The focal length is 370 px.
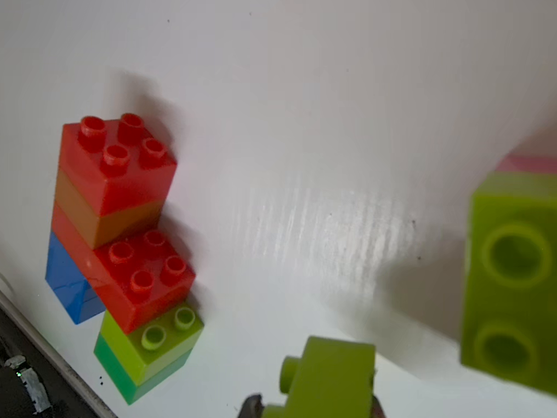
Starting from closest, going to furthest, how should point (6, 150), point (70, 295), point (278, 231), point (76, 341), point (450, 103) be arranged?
point (450, 103) → point (278, 231) → point (70, 295) → point (6, 150) → point (76, 341)

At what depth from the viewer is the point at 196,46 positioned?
0.13m

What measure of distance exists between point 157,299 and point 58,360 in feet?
0.72

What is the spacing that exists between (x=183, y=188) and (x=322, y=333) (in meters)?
0.08

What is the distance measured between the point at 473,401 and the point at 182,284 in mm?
120

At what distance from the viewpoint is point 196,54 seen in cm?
13.3

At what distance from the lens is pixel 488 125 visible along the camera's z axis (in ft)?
0.28

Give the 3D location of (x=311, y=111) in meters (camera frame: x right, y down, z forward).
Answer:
(0.010, -0.028, 0.111)

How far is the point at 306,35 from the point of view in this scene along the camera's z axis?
106 mm

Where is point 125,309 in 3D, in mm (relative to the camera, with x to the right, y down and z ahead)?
(-63, 40, 161)

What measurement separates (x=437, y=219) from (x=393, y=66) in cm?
4.0

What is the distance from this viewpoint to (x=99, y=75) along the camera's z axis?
169 millimetres

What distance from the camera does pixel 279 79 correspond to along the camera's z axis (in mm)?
115

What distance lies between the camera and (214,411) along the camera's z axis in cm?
18.5

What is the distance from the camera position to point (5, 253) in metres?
0.33

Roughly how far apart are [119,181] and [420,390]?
128 millimetres

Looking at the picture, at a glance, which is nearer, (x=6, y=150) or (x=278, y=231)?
(x=278, y=231)

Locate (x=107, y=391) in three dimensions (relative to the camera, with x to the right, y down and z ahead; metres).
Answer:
(-0.120, 0.122, 0.272)

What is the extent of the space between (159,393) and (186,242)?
0.331 ft

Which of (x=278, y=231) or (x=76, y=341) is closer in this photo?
(x=278, y=231)

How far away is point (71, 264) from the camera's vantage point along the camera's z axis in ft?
0.61

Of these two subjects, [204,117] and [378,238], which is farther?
[204,117]

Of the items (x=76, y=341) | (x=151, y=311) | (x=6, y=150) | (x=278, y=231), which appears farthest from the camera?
(x=76, y=341)
